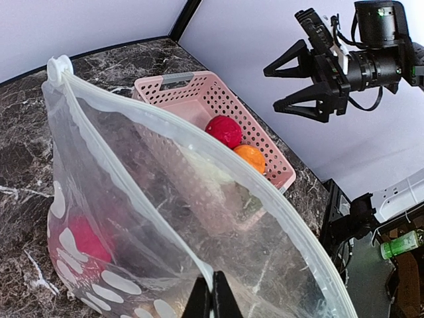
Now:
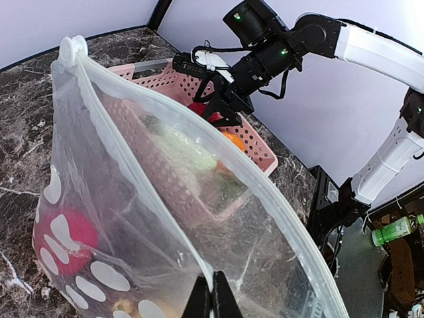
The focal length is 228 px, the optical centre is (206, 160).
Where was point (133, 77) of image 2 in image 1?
[160, 89]
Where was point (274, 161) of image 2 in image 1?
[292, 174]
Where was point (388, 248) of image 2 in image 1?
[396, 261]
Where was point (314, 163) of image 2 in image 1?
[327, 176]
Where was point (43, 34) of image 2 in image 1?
[70, 40]
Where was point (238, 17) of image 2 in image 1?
moved
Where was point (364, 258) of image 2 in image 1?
[372, 270]
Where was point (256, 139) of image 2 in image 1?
[276, 153]
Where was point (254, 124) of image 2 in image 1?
[272, 138]
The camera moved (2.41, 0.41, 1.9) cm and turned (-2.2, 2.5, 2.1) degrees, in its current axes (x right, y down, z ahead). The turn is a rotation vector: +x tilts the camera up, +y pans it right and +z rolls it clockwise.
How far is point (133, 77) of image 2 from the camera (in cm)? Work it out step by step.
In image 1: (160, 89)
Lens distortion: too large to triangulate
Depth ≈ 38.8 cm
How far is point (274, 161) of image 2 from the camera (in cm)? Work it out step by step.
In image 1: (292, 174)
Lens distortion: too large to triangulate
Depth ≈ 41.3 cm
